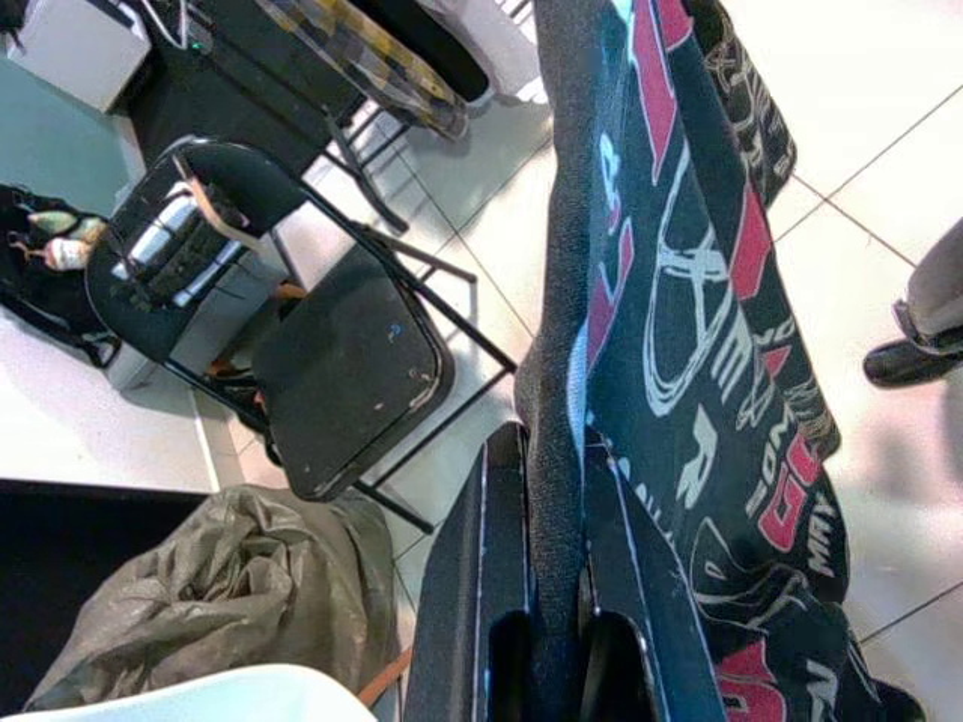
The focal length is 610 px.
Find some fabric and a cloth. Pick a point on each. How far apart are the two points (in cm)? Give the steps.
Fabric: at (342, 36), depth ≈ 112.0 cm
Cloth: at (268, 578), depth ≈ 103.1 cm
Difference in the image plane ≈ 97.8 cm
Depth difference = 112.0 − 103.1 = 8.9 cm
Total distance = √(difference in the image plane² + depth difference²) = √(97.8² + 8.9²) = 98.2 cm
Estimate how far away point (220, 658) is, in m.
0.932
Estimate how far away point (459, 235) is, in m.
1.418
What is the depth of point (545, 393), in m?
0.078
